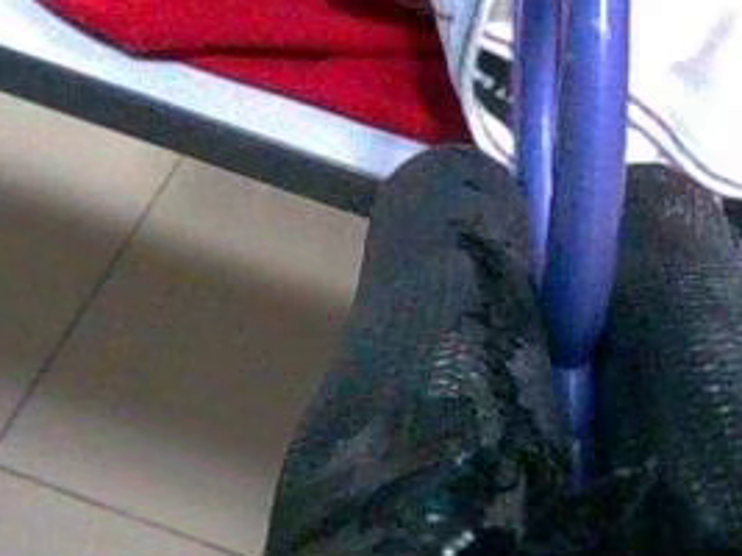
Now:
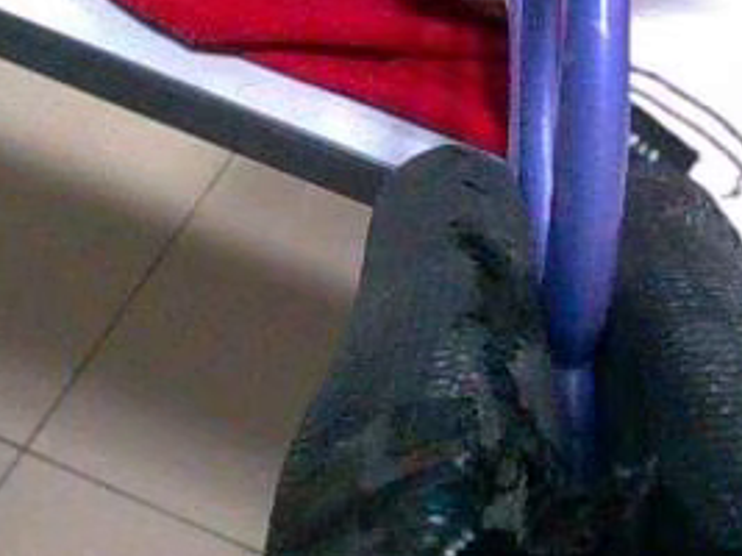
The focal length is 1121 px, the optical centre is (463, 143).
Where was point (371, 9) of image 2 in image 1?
[303, 12]
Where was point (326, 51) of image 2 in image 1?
[261, 54]
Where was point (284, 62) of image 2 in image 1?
[224, 66]
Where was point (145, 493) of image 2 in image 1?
[109, 498]
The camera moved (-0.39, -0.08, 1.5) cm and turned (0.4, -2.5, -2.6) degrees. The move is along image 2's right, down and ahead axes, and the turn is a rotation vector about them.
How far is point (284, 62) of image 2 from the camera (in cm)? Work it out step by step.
Match in image 1: (224, 66)
Lens distortion: small
Corrected for the turn = (224, 66) rotated by (-0.4, 2.5, 2.6) degrees = (278, 65)
Parallax in x = 278 - 284 = -6 px, too small to triangulate
Estimated depth ≈ 26.4 cm
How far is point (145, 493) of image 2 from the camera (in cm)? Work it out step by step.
Match in image 1: (109, 498)
Lens distortion: small
Corrected for the turn = (109, 498) rotated by (-0.4, 2.5, 2.6) degrees = (146, 487)
Parallax in y = 487 - 493 = -6 px, too small to triangulate
Estimated depth ≈ 88.5 cm
